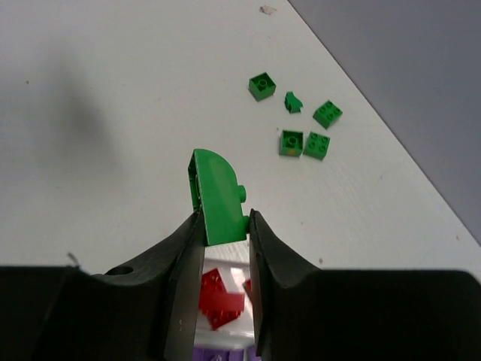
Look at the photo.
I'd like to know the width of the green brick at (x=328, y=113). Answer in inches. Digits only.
1.4

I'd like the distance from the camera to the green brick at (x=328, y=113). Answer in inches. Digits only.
18.1

